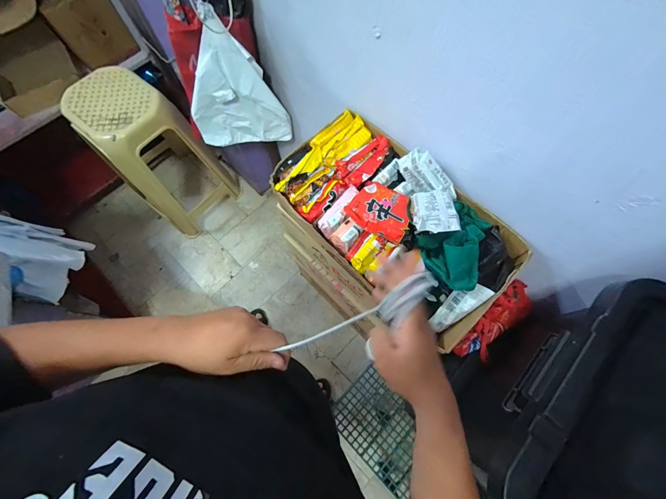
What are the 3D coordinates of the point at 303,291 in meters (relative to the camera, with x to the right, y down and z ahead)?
(-0.133, 0.191, 1.292)

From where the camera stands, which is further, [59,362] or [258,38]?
[258,38]

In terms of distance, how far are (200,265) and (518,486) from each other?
130.3 cm

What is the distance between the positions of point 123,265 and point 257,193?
2.333ft

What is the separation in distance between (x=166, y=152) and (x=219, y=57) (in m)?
0.864

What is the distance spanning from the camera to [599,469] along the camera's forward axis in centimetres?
32.9

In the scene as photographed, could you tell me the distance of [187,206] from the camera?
1425 mm

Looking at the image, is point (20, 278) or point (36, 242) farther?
point (36, 242)

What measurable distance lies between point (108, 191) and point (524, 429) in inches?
69.40

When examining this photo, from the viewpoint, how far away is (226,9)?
26.45 inches

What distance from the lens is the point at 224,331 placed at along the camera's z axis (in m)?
0.290

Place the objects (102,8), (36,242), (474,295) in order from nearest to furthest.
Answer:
1. (474,295)
2. (36,242)
3. (102,8)

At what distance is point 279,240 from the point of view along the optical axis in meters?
1.353

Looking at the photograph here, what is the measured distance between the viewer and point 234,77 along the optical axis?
79.6 cm

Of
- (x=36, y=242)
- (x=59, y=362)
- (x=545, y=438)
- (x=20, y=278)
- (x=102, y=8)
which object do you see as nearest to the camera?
(x=59, y=362)

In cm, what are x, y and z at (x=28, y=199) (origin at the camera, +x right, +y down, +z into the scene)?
(-119.5, -19.6, 110.6)

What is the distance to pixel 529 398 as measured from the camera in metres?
0.413

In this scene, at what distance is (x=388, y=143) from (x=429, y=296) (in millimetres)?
365

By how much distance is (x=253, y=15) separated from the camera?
717mm

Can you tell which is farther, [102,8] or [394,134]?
[102,8]

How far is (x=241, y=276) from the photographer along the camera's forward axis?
1316 mm

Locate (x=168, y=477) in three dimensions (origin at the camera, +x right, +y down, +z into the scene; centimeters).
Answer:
(-11.3, 15.7, 19.4)

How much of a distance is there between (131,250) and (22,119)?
0.602 m
